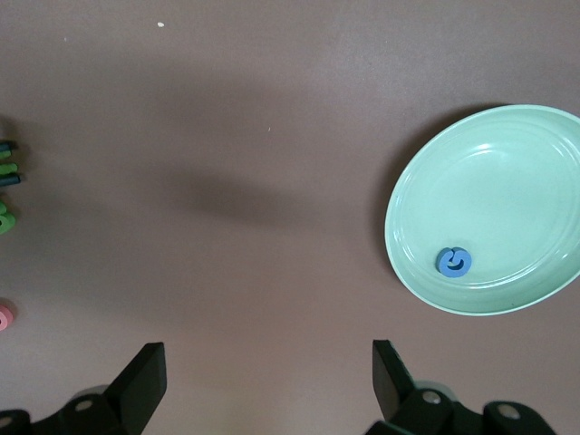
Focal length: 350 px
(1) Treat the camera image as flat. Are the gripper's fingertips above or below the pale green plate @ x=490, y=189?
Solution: Below.
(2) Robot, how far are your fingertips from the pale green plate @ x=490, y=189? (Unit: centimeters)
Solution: Roughly 26.0 cm.
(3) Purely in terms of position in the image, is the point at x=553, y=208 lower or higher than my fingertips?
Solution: Higher.
